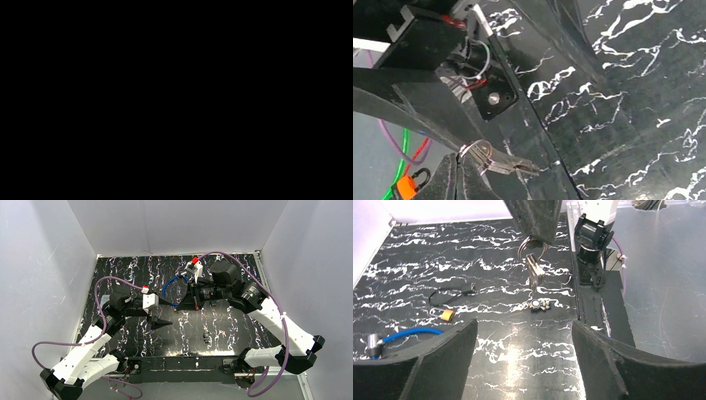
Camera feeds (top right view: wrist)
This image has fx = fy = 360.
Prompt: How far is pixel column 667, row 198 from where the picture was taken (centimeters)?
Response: Approximately 44.2 cm.

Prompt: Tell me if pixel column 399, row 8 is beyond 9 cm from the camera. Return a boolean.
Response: True

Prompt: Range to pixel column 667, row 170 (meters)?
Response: I'd estimate 0.449 m.

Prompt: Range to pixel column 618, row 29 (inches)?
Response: 20.0 in.

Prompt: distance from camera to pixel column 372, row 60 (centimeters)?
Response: Roughly 74.9 cm.

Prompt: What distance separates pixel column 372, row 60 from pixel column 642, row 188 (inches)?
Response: Estimated: 23.2 in.

